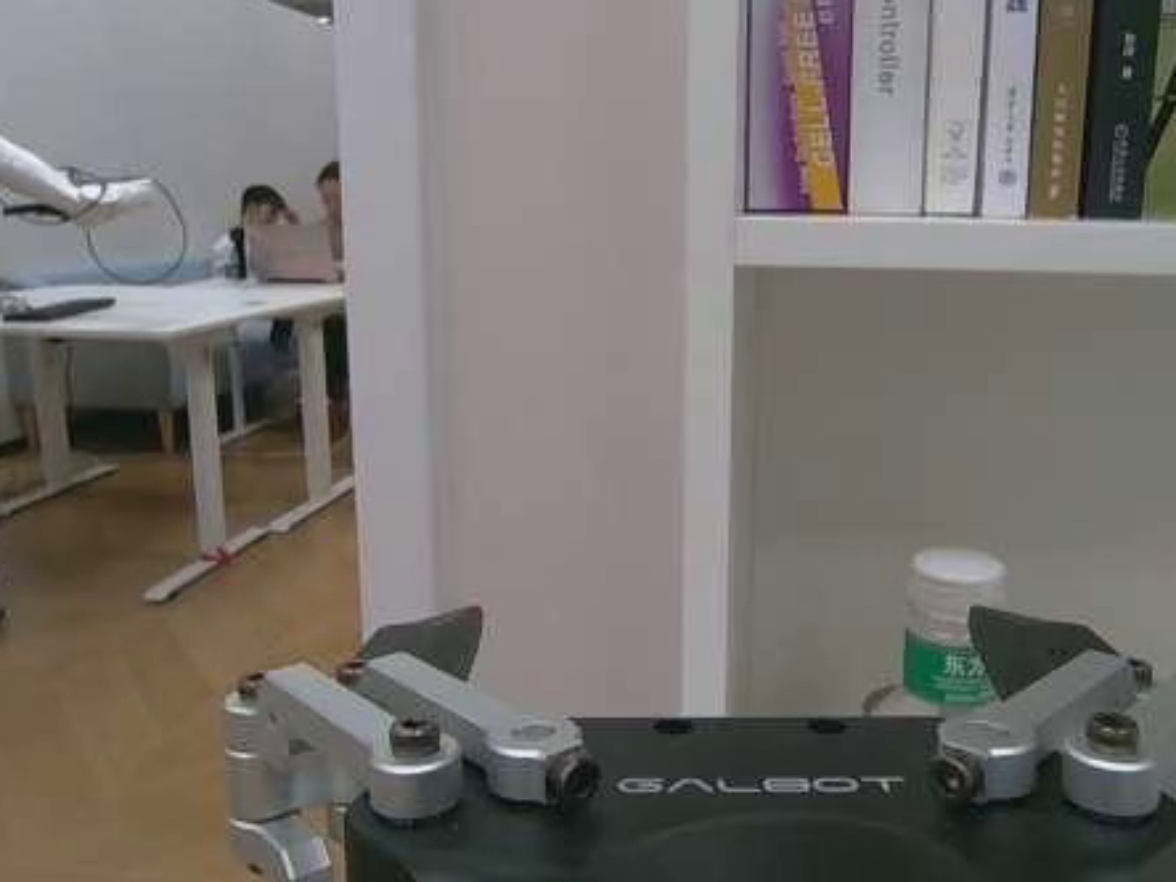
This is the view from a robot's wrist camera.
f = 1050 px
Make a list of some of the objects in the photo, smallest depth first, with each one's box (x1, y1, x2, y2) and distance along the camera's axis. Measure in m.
white plastic bottle: [866, 548, 1006, 715]; 0.426 m
laptop: [246, 222, 342, 283]; 4.201 m

